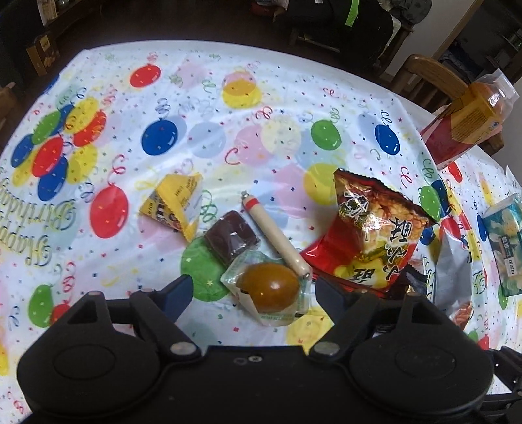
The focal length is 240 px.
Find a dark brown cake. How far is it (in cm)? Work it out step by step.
Pixel: (230, 241)
Edge pixels: (212, 251), (247, 223)
Size in the image = sqrt((247 - 212)**2 + (251 - 223)**2) = 45 px
True size ~ 3.4 cm
Distance = focal length * true size / size in the image = 240 * 3.4 / 45 = 18.1 cm
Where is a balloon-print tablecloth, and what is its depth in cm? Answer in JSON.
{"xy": [202, 108], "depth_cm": 23.8}
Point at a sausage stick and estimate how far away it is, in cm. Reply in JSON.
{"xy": [276, 236], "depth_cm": 19.4}
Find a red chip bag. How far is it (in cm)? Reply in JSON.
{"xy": [369, 235], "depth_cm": 15.9}
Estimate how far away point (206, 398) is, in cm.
4.3
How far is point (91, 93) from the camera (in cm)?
22.3
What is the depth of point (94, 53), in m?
0.249
